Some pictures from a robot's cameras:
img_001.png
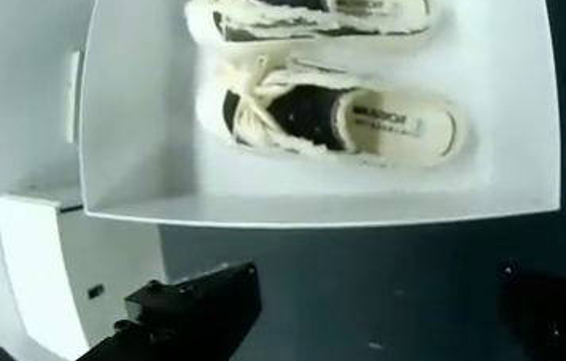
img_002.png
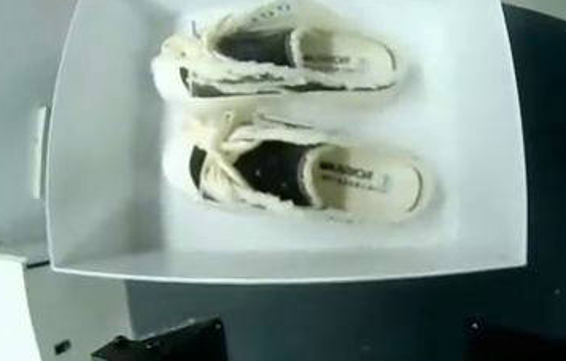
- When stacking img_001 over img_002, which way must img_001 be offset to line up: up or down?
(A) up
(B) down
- (B) down
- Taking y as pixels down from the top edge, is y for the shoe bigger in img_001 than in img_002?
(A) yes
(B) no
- (B) no
